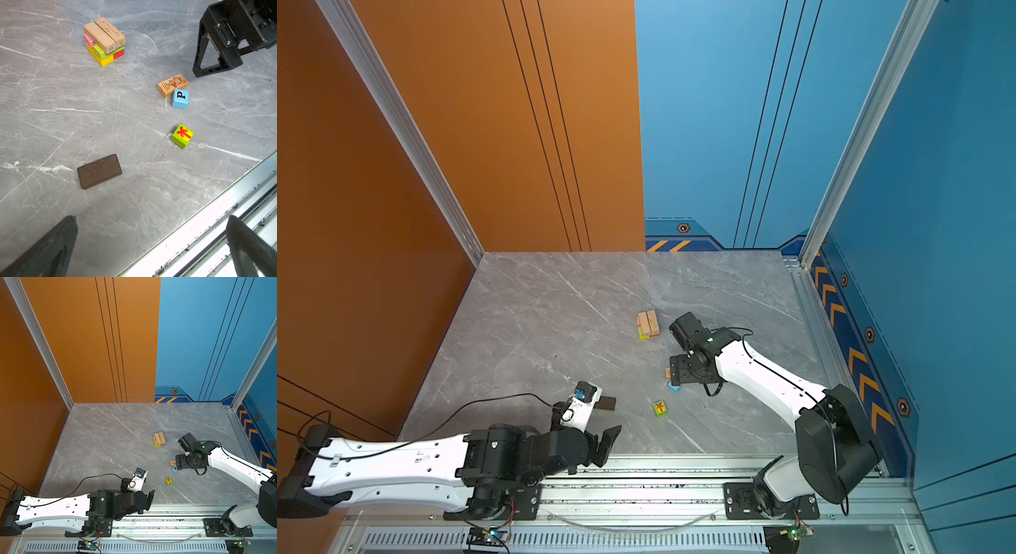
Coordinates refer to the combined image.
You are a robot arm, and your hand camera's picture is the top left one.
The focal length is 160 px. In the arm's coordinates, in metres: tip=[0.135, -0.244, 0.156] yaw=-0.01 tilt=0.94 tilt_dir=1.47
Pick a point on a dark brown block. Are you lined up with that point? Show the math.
Dark brown block: pixel (99, 171)
Where the gripper would land if lowered straight down: (137, 223)
Offset right in the image ≈ -0.059 m
Offset up in the image ≈ 0.063 m
Image right, in the arm's axes = (cos(yaw), sin(yaw)) = (cos(-0.01), sin(-0.01)) = (1.000, -0.010)
Image up, in the arm's axes = (-sin(yaw), cos(yaw)) = (0.010, 1.000)
Move = offset right * image right + offset up * image up = -0.059 * (1.000, -0.010) + 0.063 * (0.010, 1.000) = (-0.058, 0.064) m
Target = tip + move = (0.135, -0.244) + (-0.058, 0.064) = (0.077, -0.180) m
Distance to move = sqrt((-0.058)^2 + 0.064^2) = 0.086 m
Lined up (within 0.02 m)? 0.086 >= 0.02, so no
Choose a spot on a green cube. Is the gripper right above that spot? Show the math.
Green cube: pixel (182, 135)
Where the gripper would land if lowered straight down: (137, 223)
Offset right in the image ≈ 0.072 m
Offset up in the image ≈ 0.123 m
Image right, in the arm's axes = (cos(yaw), sin(yaw)) = (cos(-0.01), sin(-0.01)) = (1.000, -0.010)
Image up, in the arm's axes = (-sin(yaw), cos(yaw)) = (0.010, 1.000)
Move = offset right * image right + offset up * image up = 0.072 * (1.000, -0.010) + 0.123 * (0.010, 1.000) = (0.073, 0.122) m
Target = tip + move = (0.135, -0.244) + (0.073, 0.122) = (0.208, -0.122) m
Distance to move = sqrt(0.073^2 + 0.122^2) = 0.142 m
Lined up (within 0.02 m)? 0.142 >= 0.02, so no
